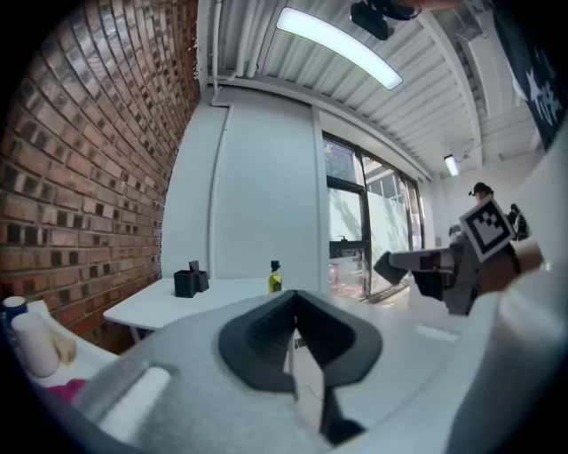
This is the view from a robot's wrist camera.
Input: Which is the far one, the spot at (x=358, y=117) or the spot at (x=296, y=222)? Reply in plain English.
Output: Of the two, the spot at (x=358, y=117) and the spot at (x=296, y=222), the farther is the spot at (x=358, y=117).
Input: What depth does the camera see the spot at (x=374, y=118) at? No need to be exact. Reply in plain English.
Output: The spot at (x=374, y=118) has a depth from the camera of 1509 mm.
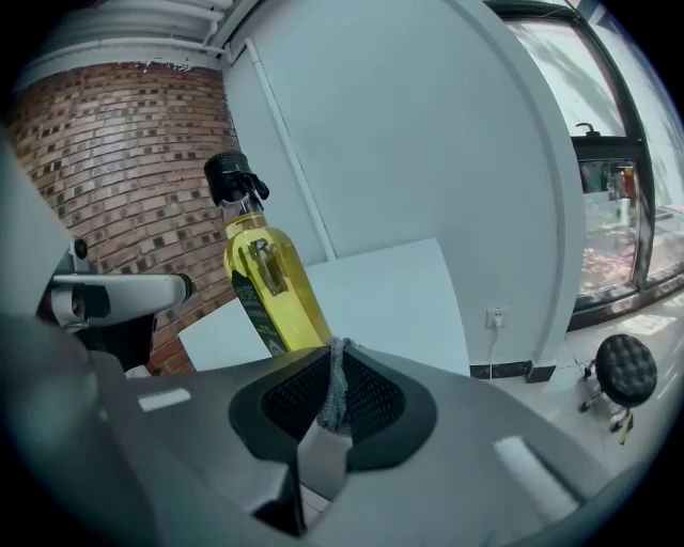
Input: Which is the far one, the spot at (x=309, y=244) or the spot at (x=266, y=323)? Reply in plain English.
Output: Of the two, the spot at (x=309, y=244) and the spot at (x=266, y=323), the farther is the spot at (x=309, y=244).
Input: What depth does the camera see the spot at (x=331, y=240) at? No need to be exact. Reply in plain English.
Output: The spot at (x=331, y=240) has a depth from the camera of 705 mm.
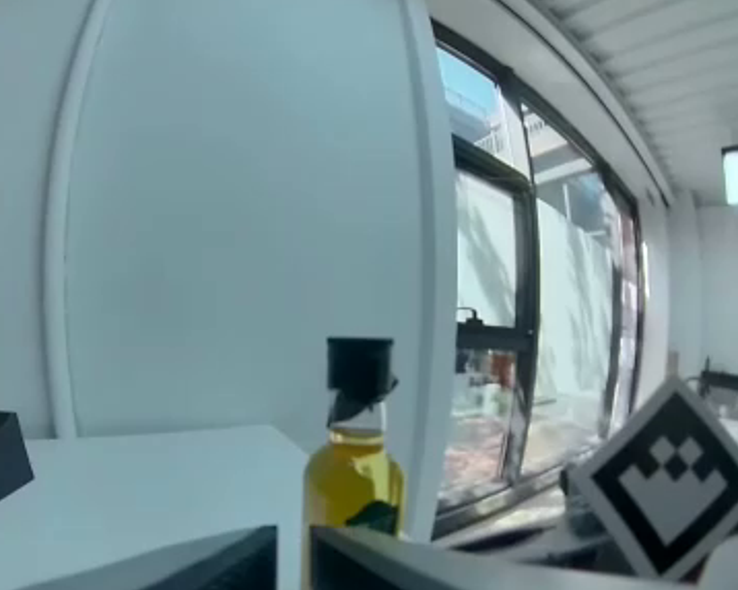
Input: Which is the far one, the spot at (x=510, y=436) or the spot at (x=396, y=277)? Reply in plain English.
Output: Of the two, the spot at (x=510, y=436) and the spot at (x=396, y=277), the farther is the spot at (x=510, y=436).
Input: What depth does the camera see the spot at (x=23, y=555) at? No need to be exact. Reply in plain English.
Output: The spot at (x=23, y=555) has a depth from the camera of 95 mm.
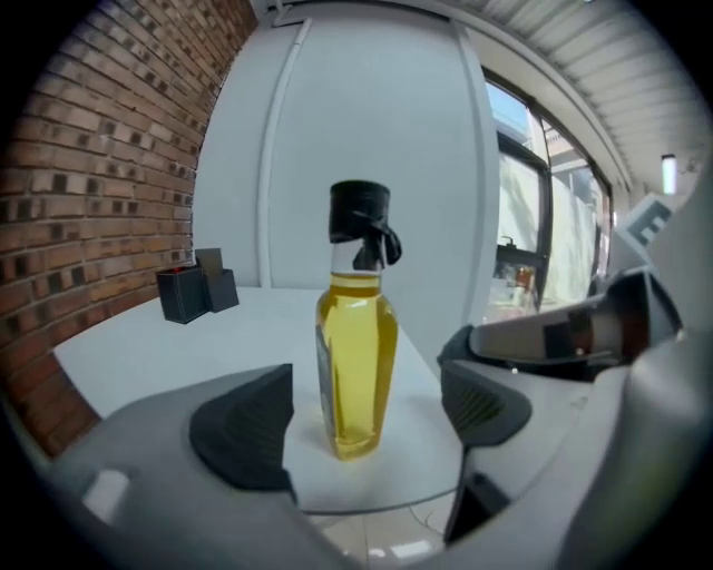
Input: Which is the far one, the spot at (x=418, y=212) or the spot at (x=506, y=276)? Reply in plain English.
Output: Of the two, the spot at (x=418, y=212) and the spot at (x=506, y=276), the farther is the spot at (x=506, y=276).
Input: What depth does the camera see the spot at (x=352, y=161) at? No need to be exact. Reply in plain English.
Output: The spot at (x=352, y=161) has a depth from the camera of 542 mm.
